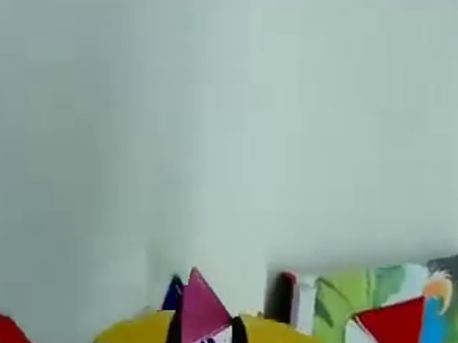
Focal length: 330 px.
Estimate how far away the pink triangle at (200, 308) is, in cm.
13.0
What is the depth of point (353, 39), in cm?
20.1
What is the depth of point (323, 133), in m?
0.190
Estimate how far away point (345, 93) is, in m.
0.195
